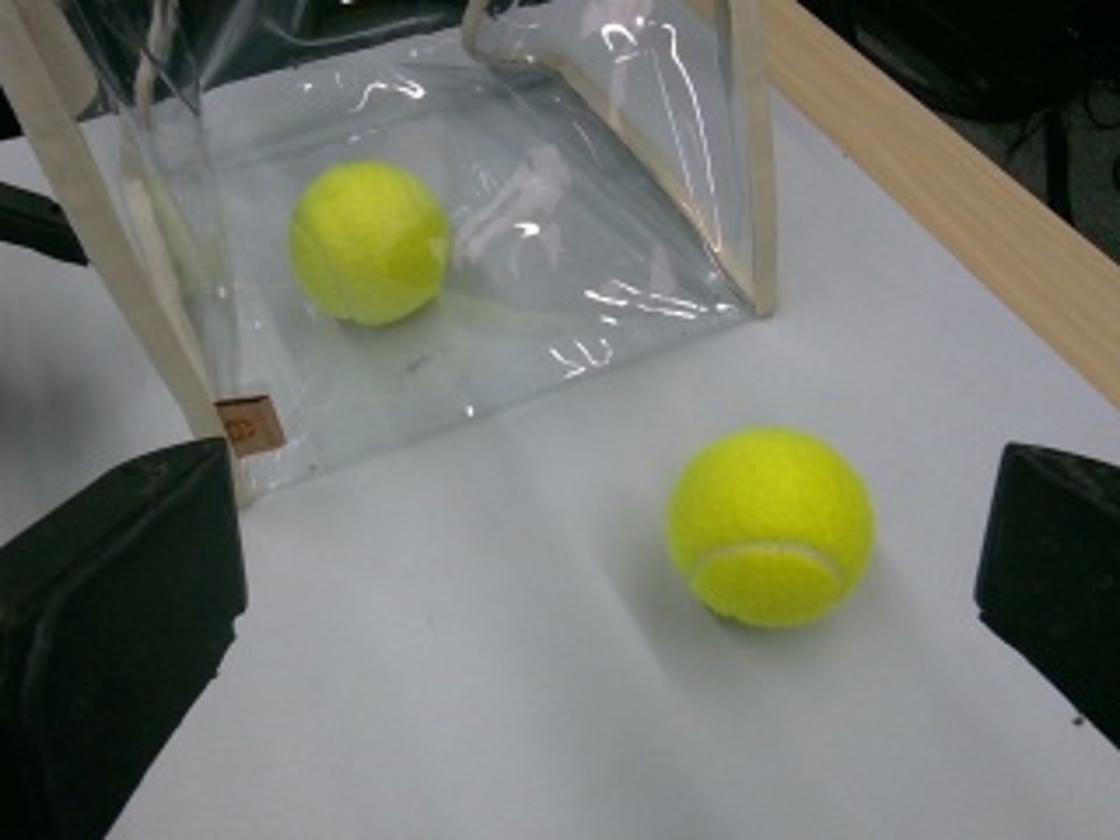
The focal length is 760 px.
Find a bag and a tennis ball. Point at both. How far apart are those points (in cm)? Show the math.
Bag: at (568, 113), depth ~ 42.7 cm
Tennis ball: at (771, 530), depth ~ 22.7 cm
Difference in the image plane ~ 21.2 cm
Depth difference = 42.7 - 22.7 = 20.0 cm
Total distance = sqrt(difference in the image plane**2 + depth difference**2) = sqrt(21.2**2 + 20.0**2) = 29.1 cm
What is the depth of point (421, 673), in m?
0.262
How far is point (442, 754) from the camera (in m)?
0.248
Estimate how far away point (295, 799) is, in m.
0.240
